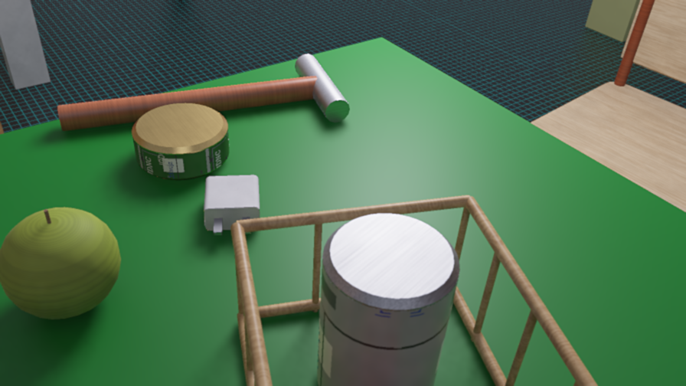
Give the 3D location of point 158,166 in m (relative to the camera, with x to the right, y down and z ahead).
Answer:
(-0.161, -0.023, 0.549)

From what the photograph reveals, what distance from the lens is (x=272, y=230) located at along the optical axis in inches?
20.18

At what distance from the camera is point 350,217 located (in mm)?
398

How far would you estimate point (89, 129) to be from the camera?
24.34 inches

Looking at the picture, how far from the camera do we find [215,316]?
437 millimetres

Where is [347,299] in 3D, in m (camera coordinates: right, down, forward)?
(0.002, 0.054, 0.317)

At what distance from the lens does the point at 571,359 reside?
31.4 cm

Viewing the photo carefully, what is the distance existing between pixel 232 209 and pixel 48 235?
143 millimetres

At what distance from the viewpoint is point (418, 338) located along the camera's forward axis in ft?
1.07

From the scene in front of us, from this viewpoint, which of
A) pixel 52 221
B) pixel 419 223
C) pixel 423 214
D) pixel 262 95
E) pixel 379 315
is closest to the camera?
pixel 379 315

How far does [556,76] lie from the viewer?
2.72 m

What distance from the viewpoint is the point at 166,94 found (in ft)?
2.07

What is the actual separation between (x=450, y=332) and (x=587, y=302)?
0.369 ft

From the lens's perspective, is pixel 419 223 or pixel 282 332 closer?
pixel 419 223

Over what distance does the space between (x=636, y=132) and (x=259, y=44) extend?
5.894ft

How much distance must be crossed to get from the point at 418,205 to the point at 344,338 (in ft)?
0.36

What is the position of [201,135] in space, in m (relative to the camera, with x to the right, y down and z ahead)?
(-0.125, -0.050, 0.556)

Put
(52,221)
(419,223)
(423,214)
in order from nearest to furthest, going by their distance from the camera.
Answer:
(419,223) → (52,221) → (423,214)

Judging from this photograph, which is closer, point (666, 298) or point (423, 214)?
point (666, 298)

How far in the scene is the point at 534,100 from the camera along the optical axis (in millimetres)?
2533

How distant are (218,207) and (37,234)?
0.459ft

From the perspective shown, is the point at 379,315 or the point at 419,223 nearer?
the point at 379,315

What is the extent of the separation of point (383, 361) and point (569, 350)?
0.09 meters
